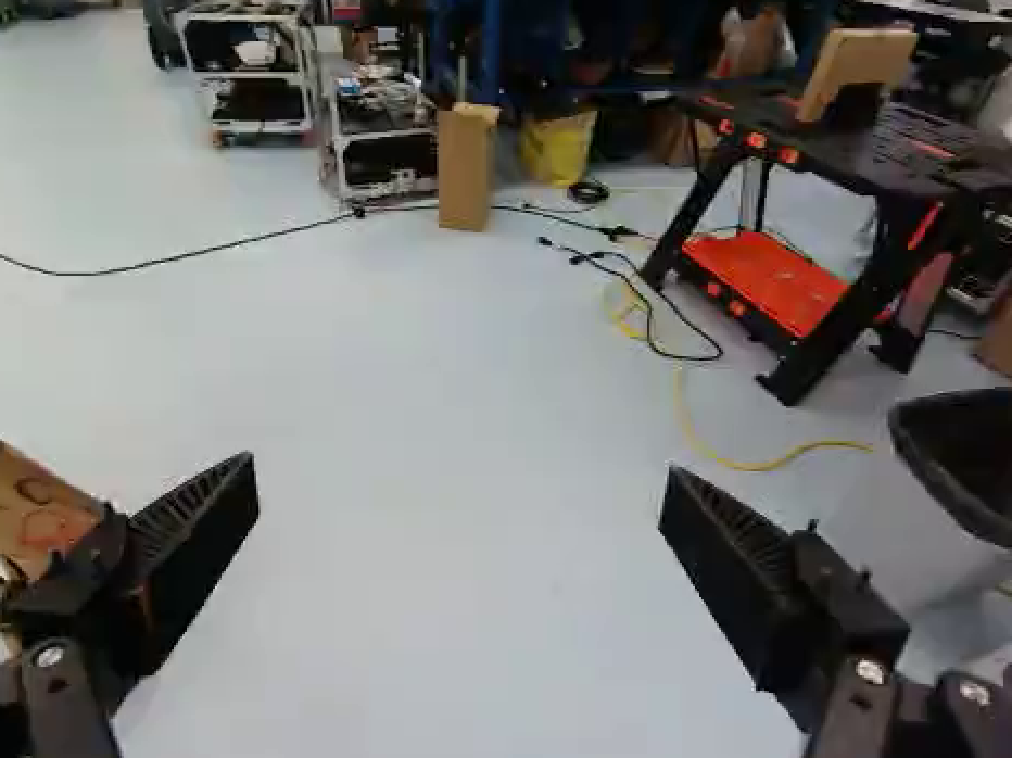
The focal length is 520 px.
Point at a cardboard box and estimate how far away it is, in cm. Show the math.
Location: (465, 129)
Edges: (469, 105), (469, 229)
Apparent size = 229 - 105 = 124 px
Physical size ≈ 48.6 cm
Depth = focal length × physical size / apparent size = 520 × 48.6 / 124 = 203.8 cm
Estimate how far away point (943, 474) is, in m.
0.804
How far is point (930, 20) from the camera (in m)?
3.022
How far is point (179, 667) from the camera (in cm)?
93.4
